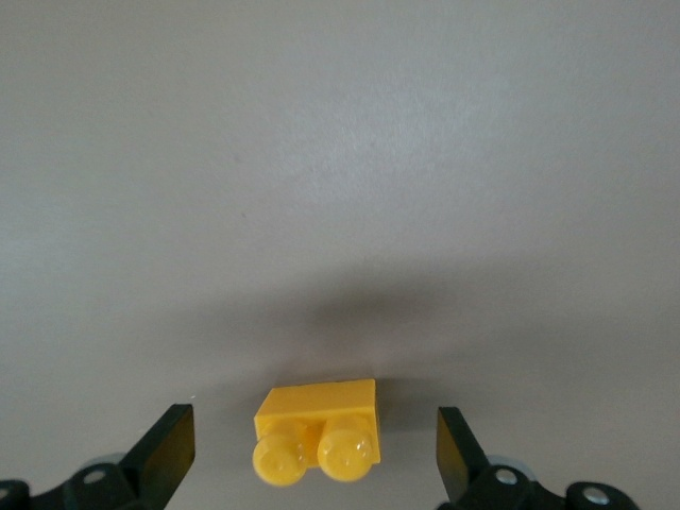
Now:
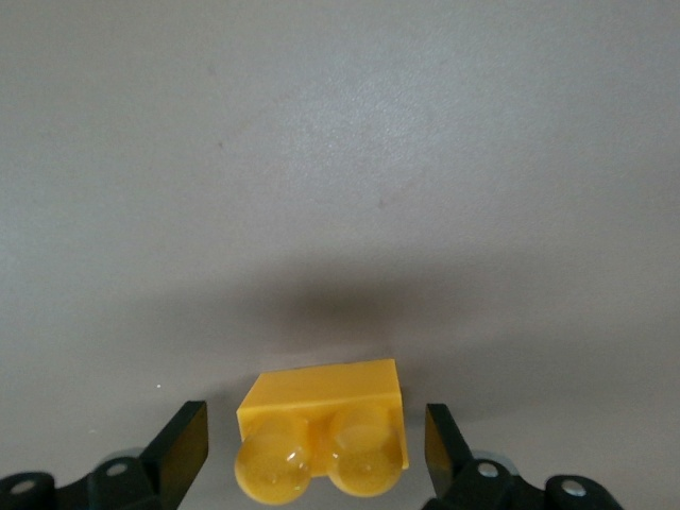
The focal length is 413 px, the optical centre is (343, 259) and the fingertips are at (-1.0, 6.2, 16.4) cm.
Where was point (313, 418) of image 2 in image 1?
[310, 423]
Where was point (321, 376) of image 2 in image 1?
[317, 392]
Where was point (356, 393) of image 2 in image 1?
[342, 406]
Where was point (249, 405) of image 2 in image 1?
[263, 413]
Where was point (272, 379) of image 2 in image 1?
[280, 393]
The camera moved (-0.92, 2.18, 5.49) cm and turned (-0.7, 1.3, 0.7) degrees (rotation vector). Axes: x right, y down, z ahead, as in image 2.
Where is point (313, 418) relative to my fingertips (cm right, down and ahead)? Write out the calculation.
In image 1: (310, 423)
Lens distortion: small
Corrected for the turn = (310, 423) rotated by (0.7, -1.3, -0.7) degrees = (303, 418)
Parallax in x = 303 - 313 = -10 px
Pixels from centre = 303 - 343 = -40 px
Depth = (focal length * move right - pixels from centre * move ahead) / parallax = (413 * (-0.92) - (-40) * 5.49) / (-10) = (-379.96 - (-219.6)) / (-10) = -160.36 / (-10) = 16.0 cm
Right of the camera = (x - centre x) * depth / focal length = (313 - 343) * 16.0 / 413 = -1.2 cm
Down from the camera = (y - centre y) * depth / focal length = (418 - 259) * 16.0 / 413 = 6.2 cm
Offset = (right, down, depth) - fingertips = (-1.2, 6.2, 16.0) - (-1.0, 6.2, 16.4) = (-0.2, 0.0, -0.4) cm
Between the fingers? yes
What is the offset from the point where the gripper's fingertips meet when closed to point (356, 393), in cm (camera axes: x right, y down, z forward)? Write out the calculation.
In image 1: (342, 406)
Lens distortion: small
Corrected for the turn = (342, 406) rotated by (0.7, -1.3, -0.7) degrees = (334, 400)
Parallax in x = 334 - 356 = -22 px
Pixels from centre = 334 - 343 = -9 px
Depth = (focal length * move right - pixels from centre * move ahead) / parallax = (413 * (-0.92) - (-9) * 5.49) / (-22) = (-379.96 - (-49.41)) / (-22) = -330.55 / (-22) = 15.0 cm
Right of the camera = (x - centre x) * depth / focal length = (356 - 343) * 15.0 / 413 = 0.5 cm
Down from the camera = (y - centre y) * depth / focal length = (393 - 259) * 15.0 / 413 = 4.9 cm
Offset = (right, down, depth) - fingertips = (0.5, 4.9, 15.0) - (-1.0, 6.2, 16.4) = (1.5, -1.3, -1.4) cm
Between the fingers? maybe
